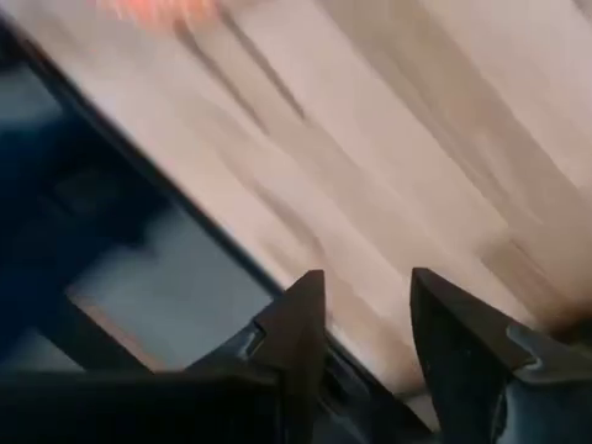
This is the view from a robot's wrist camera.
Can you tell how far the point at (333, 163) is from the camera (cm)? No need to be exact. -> 28 centimetres from the camera.
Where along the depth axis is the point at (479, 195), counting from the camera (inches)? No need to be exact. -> 10 inches or so.
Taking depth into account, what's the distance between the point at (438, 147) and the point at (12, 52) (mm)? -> 326 millimetres or so.
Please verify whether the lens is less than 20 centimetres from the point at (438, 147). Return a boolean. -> False
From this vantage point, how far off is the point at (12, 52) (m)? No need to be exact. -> 0.33 metres.
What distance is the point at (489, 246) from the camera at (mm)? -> Somewhere near 267 millimetres.
